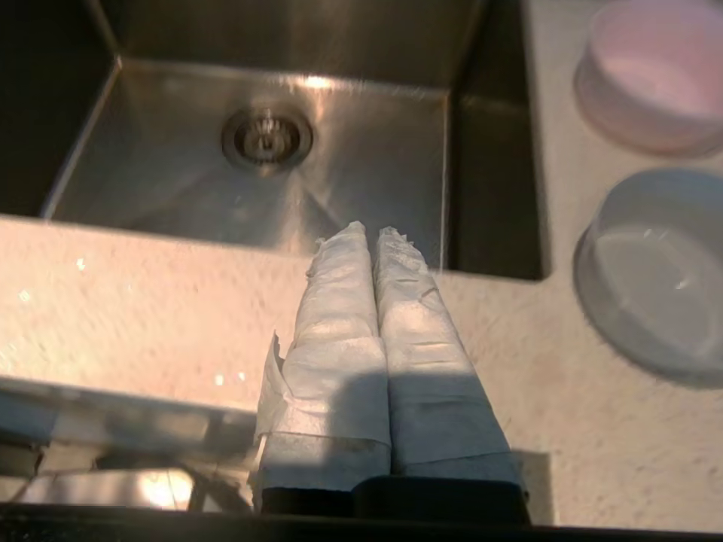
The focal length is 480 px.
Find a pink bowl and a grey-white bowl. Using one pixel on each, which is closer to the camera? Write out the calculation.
Pink bowl: pixel (675, 71), depth ≈ 37.4 cm
Grey-white bowl: pixel (687, 275), depth ≈ 30.1 cm
Compare the depths: 30.1 < 37.4
Answer: grey-white bowl
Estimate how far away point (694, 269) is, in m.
0.30
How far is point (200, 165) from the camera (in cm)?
62.3
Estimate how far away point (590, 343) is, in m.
0.28
